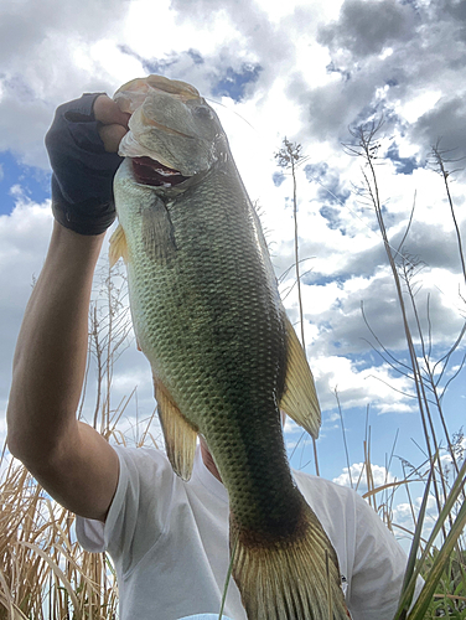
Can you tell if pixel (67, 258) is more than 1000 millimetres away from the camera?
No.
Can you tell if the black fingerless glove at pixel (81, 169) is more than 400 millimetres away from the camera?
Yes.
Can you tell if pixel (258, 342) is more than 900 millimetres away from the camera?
No.
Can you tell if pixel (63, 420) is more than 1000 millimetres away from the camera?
No.
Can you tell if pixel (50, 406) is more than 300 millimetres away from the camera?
Yes.
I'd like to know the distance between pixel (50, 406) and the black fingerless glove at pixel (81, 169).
~0.212 metres.
